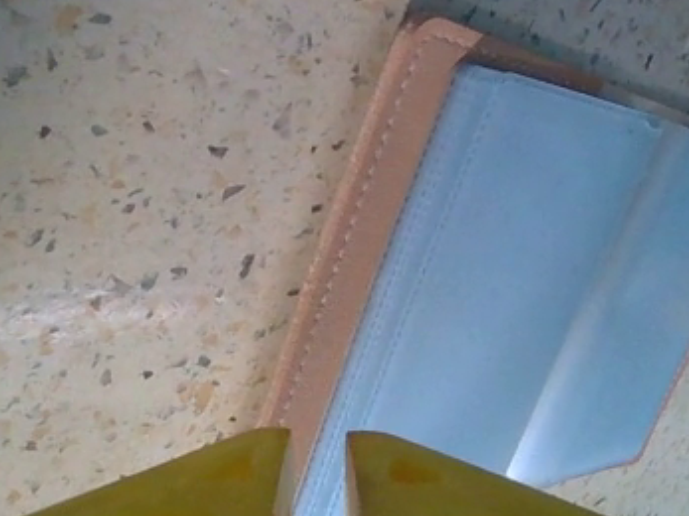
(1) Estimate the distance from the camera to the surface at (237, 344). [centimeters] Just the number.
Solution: 13.2
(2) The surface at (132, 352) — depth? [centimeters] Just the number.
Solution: 11.9
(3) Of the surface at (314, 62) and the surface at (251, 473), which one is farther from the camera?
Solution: surface at (314, 62)
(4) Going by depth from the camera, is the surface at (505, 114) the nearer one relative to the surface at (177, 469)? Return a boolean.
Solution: false
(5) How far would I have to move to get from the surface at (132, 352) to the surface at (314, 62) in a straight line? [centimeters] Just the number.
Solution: 5.3
